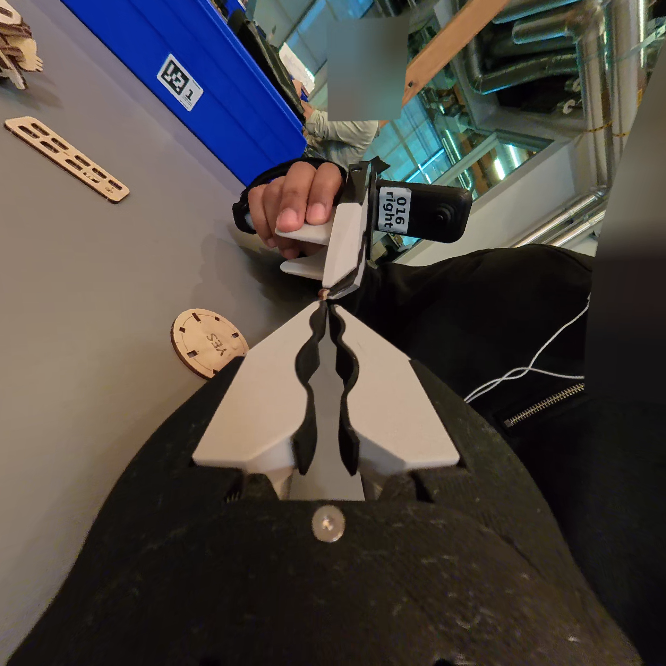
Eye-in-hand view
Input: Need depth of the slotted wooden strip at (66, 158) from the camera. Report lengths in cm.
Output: Roughly 16.3 cm from the viewpoint.
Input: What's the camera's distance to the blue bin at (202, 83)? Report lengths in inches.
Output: Approximately 12.4 in.
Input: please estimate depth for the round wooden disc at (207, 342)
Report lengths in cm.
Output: About 16.9 cm from the camera.
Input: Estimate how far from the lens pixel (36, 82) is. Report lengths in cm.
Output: Maybe 18.4 cm.
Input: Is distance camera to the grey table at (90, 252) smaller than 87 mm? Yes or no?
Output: no
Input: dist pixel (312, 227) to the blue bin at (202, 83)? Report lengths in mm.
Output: It comes to 283 mm.
